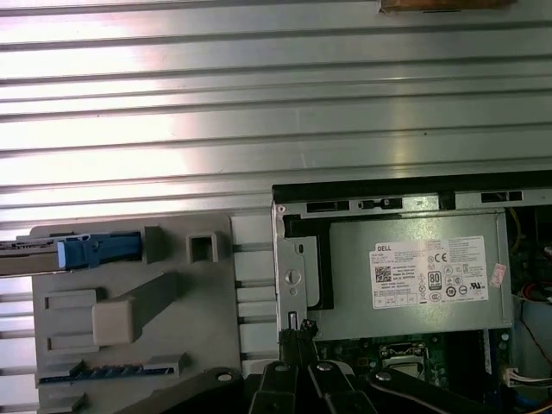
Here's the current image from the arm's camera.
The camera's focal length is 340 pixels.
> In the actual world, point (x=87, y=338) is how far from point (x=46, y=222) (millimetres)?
135
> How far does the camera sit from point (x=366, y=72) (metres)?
0.386
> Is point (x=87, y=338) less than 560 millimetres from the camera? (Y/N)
Y.
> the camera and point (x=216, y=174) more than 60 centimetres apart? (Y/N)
N.
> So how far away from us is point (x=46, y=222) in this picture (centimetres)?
37.5
